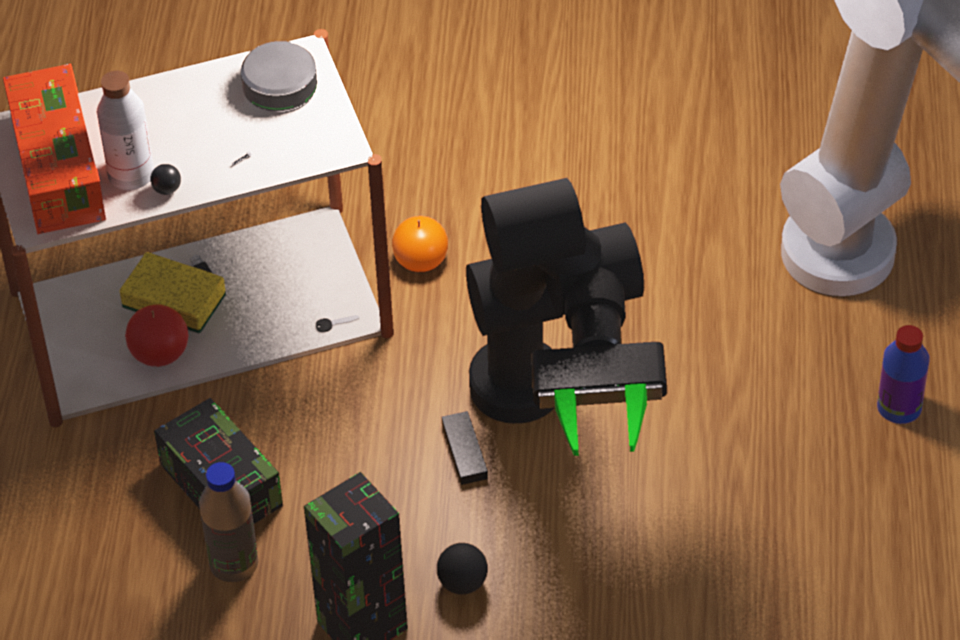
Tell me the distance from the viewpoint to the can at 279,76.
314 centimeters
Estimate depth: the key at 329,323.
333 centimeters
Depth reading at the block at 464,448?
319 centimeters
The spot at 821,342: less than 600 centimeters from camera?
yes
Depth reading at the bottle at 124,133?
301 centimeters
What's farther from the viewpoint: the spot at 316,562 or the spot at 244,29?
the spot at 244,29
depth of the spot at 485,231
297 centimeters
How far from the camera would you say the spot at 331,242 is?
341 centimeters
